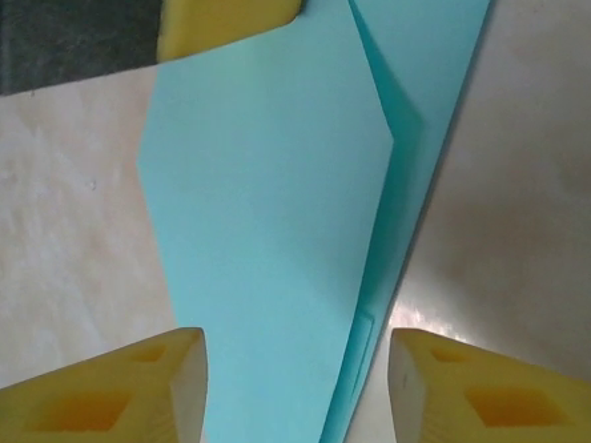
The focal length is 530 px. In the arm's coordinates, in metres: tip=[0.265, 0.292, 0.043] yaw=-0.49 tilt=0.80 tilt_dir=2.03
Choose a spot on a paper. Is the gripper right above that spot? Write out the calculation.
Paper: at (261, 131)
Going straight down, the gripper lands at: (391, 311)
Error right in the image ≈ -0.038 m
Error up in the image ≈ 0.042 m
Image right, in the arm's axes = (cos(yaw), sin(yaw)) = (cos(-0.49), sin(-0.49)) = (0.882, -0.471)
Image up, in the arm's axes = (-sin(yaw), cos(yaw)) = (0.471, 0.882)
Move = error right · image right + error up · image up = -0.038 · (0.882, -0.471) + 0.042 · (0.471, 0.882) = (-0.014, 0.055) m
Target = tip + move = (0.265, 0.292) + (-0.014, 0.055) = (0.251, 0.347) m
Distance to move = √((-0.014)² + 0.055²) = 0.057 m
Lined up (within 0.02 m)? 0.057 ≥ 0.02, so no
